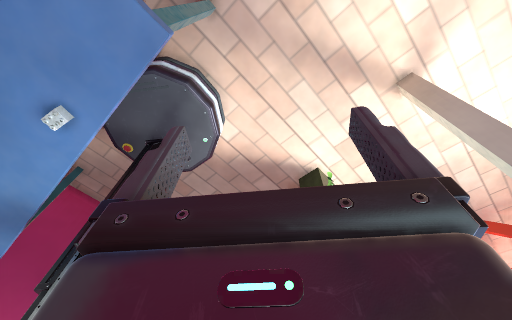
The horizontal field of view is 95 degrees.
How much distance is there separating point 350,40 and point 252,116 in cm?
57.5

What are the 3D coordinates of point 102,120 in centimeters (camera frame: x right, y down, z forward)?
(-32.9, -8.5, 50.3)

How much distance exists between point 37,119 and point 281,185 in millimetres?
1254

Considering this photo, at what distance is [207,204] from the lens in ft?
0.252

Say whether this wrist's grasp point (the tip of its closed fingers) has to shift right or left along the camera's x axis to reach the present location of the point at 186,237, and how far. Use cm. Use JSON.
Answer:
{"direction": "left", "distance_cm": 2.7}

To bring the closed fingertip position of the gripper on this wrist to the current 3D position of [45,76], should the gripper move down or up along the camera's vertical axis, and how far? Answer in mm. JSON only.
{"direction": "up", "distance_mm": 140}

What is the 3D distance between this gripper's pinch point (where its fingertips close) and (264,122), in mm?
1142

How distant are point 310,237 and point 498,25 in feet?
4.883

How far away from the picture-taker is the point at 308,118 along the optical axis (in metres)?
1.266

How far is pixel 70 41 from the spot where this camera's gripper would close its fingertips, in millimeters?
458

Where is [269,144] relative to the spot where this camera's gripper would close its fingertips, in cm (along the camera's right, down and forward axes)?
(7.1, -6.9, 120.8)

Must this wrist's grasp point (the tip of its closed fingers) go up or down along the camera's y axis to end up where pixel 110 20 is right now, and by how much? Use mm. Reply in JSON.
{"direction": "up", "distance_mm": 212}

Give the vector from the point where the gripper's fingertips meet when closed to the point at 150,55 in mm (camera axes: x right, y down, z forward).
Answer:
(-197, -167, 261)

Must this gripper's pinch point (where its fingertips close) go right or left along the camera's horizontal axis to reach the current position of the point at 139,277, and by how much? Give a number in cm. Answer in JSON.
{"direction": "left", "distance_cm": 3.6}

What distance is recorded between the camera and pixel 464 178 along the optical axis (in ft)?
4.826

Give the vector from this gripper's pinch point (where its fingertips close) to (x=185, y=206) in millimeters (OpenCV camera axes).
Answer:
(-30, 36, -85)

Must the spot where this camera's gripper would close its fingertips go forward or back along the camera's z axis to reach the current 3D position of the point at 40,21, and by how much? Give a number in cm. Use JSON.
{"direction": "forward", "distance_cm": 23.4}

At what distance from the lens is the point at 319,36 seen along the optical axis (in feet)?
3.395

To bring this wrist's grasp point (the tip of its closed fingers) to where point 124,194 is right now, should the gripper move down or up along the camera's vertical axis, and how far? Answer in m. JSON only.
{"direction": "down", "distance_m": 0.037}

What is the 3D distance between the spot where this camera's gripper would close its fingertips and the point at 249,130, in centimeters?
116.8
